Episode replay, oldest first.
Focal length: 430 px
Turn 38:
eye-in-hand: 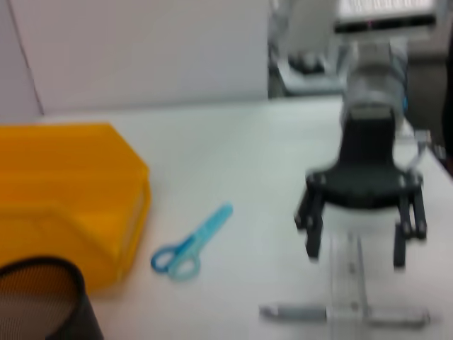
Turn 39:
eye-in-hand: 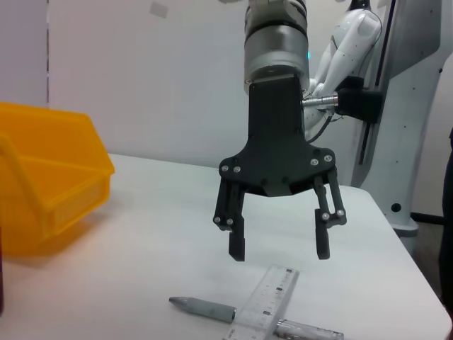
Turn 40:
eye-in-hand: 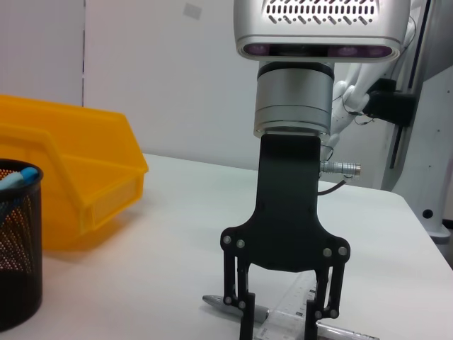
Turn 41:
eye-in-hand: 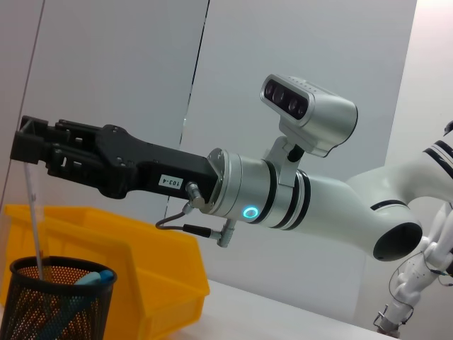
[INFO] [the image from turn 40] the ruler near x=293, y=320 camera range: 33.4 centimetres
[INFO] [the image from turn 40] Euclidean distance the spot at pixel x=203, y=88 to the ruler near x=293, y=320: 53.3 centimetres
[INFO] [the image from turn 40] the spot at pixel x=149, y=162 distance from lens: 76.7 centimetres
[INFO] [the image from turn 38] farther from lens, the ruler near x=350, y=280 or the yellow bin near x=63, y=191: the yellow bin
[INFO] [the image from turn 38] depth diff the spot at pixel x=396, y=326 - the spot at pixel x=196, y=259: -7.5 centimetres
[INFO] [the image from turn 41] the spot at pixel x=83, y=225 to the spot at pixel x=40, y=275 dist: 24.6 centimetres
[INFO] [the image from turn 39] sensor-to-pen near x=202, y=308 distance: 34.7 centimetres
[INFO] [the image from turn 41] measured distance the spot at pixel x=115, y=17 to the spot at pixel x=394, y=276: 172.2 centimetres
